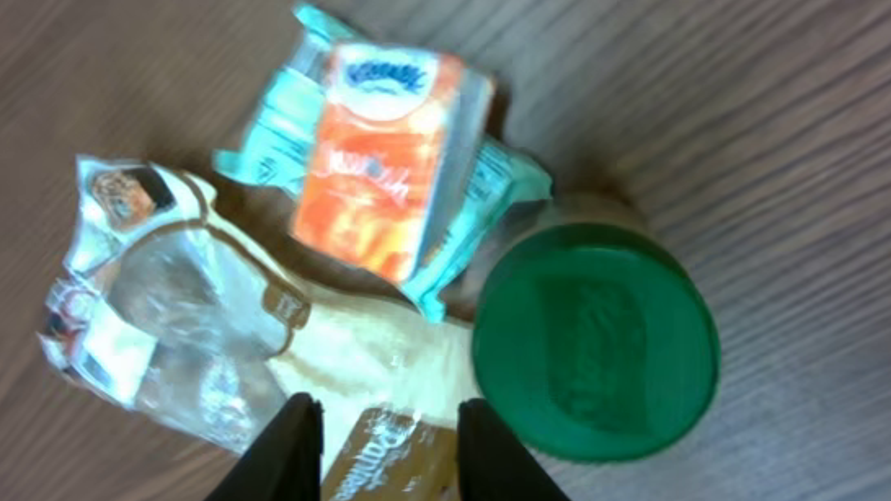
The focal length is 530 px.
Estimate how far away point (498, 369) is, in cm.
15.1
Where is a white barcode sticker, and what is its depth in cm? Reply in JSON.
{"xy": [111, 361], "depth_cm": 22.1}
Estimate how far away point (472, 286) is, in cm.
22.0
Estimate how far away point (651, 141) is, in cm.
20.3
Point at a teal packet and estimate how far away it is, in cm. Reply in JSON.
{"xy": [511, 181], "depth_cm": 19.0}
